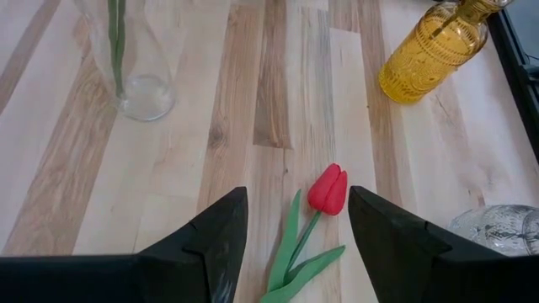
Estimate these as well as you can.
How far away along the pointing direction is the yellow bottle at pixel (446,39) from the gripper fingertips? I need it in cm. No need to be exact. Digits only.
18

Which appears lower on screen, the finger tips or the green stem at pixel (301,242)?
the green stem at pixel (301,242)

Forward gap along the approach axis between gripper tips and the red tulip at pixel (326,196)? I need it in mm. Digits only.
111

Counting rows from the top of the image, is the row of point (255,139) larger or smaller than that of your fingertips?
smaller

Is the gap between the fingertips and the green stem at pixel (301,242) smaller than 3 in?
no

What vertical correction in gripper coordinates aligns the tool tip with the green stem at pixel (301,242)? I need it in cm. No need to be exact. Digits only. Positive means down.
10

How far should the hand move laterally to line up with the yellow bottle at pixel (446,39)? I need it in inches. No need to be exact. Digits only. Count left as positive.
-6

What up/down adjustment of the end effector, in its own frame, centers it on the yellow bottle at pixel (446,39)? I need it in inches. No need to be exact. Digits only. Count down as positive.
-3

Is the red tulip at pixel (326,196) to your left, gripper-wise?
no

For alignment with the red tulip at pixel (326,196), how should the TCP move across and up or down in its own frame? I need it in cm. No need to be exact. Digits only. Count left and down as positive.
(-3, 6)

